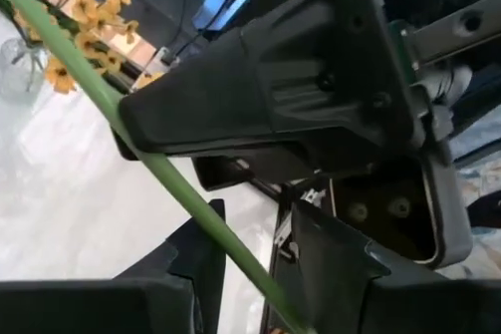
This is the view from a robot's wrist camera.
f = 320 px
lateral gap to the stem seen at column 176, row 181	Left by 24 millimetres.
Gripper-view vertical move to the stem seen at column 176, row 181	Up.
